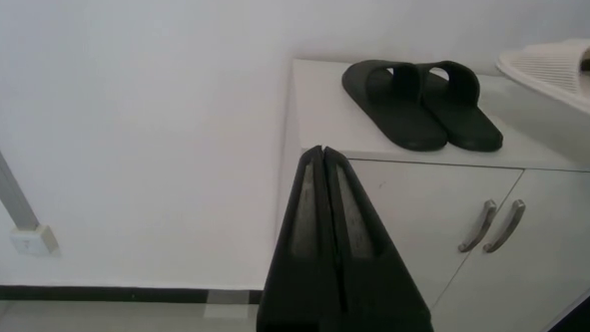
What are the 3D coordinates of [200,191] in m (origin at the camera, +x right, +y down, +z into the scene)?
(-0.197, 0.054, 0.668)

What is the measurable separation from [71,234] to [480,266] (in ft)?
2.644

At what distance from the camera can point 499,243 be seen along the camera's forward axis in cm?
39.2

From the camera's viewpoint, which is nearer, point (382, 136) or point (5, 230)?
point (382, 136)

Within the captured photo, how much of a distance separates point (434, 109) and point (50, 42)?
1.840 feet

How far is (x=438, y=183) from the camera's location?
33.9 cm

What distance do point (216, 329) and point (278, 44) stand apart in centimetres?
72.2

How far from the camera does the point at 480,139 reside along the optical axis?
332mm

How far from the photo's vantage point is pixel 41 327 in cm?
78.9

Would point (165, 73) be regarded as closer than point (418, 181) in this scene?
No

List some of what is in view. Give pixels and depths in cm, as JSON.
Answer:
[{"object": "white slippers", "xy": [567, 69], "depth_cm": 30.6}]

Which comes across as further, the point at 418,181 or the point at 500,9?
the point at 500,9

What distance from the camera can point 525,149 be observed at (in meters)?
0.353

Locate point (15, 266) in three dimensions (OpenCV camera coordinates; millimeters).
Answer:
(-673, 243, 764)

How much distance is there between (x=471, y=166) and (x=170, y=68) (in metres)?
0.458

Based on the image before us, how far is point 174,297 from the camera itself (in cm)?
85.4

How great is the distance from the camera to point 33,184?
633 millimetres

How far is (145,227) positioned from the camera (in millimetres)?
715
